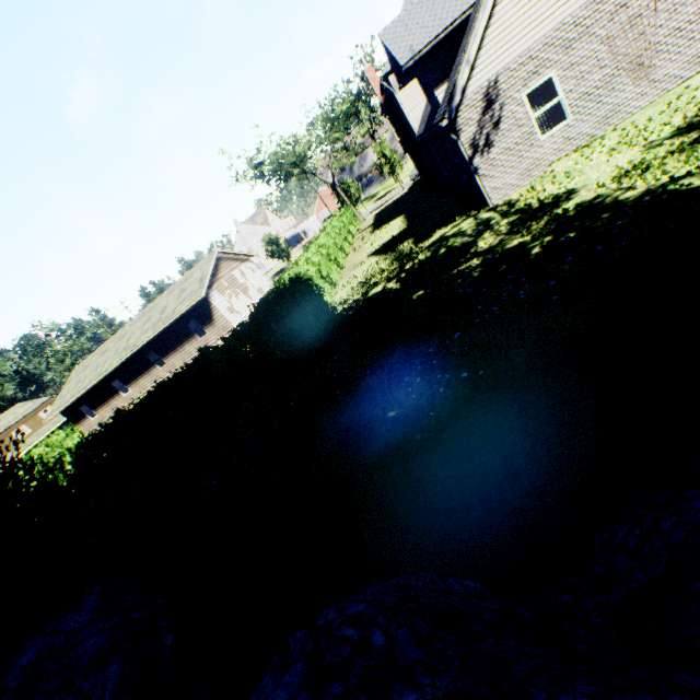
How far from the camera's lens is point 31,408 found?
58344mm

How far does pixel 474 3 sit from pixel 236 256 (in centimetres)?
2622

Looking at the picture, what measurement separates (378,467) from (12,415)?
7563 centimetres

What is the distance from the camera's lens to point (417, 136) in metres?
19.1

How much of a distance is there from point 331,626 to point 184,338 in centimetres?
2945

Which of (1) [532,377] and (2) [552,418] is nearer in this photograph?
(2) [552,418]

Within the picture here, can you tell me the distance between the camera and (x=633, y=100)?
10922 mm

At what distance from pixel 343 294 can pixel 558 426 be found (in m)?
13.5

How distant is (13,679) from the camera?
9.57 ft

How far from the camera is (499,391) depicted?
5.30 metres

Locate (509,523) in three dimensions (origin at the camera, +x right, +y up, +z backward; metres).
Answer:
(1.70, -1.85, -3.74)

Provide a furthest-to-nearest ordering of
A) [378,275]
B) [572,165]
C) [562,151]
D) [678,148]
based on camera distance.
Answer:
1. [378,275]
2. [562,151]
3. [572,165]
4. [678,148]

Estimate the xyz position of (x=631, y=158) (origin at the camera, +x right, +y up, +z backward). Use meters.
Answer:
(7.13, 4.86, -8.86)

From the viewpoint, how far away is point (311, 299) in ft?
39.0

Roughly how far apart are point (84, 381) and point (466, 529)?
36.4m

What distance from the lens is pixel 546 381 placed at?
16.0 ft

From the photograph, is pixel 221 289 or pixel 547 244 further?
pixel 221 289

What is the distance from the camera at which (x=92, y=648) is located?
258 centimetres

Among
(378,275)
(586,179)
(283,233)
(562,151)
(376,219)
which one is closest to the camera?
(586,179)

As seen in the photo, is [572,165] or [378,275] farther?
[378,275]

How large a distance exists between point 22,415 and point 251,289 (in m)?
53.3

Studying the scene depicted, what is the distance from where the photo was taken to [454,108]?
11055 millimetres

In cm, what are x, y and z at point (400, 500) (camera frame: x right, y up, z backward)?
(71, -210, -489)
